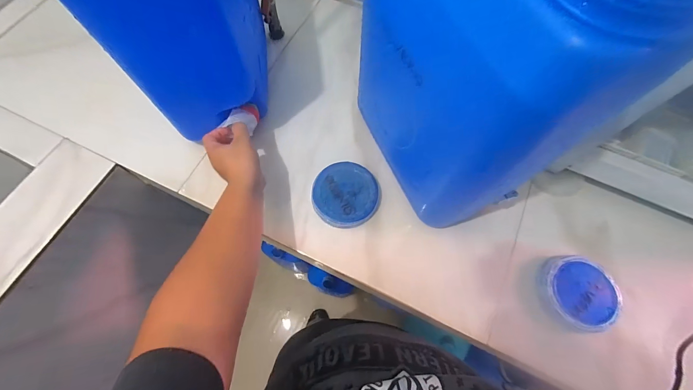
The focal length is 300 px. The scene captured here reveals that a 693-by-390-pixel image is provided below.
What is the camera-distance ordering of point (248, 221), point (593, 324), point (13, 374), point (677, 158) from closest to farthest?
point (248, 221), point (593, 324), point (677, 158), point (13, 374)

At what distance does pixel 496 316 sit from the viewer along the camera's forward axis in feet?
1.62

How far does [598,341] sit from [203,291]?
1.950 ft

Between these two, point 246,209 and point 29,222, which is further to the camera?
point 29,222

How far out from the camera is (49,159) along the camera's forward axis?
57.6cm

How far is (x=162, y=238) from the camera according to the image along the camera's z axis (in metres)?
0.78

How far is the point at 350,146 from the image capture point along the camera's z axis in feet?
1.99

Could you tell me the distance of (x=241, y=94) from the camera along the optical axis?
49.9 centimetres

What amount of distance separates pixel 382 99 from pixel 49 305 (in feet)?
2.45

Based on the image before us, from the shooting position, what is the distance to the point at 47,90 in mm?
797

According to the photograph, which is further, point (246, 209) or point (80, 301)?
point (80, 301)

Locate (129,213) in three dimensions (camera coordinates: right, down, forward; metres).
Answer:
(-0.476, 0.041, 0.658)

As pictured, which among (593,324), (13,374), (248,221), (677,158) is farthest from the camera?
(13,374)

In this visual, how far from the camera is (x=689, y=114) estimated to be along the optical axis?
20.14 inches

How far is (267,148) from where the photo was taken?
591 mm

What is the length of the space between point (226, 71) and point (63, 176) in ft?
1.29

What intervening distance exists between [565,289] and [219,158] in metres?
0.59

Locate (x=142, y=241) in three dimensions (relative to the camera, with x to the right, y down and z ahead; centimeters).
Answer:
(-50.3, 11.5, 73.6)

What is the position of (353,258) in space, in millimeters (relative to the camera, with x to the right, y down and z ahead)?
(12, 111, 524)

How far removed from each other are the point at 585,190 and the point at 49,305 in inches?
41.30

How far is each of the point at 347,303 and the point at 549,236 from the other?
1105mm

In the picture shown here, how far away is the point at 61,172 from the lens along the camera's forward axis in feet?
1.86

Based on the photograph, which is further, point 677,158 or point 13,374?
point 13,374
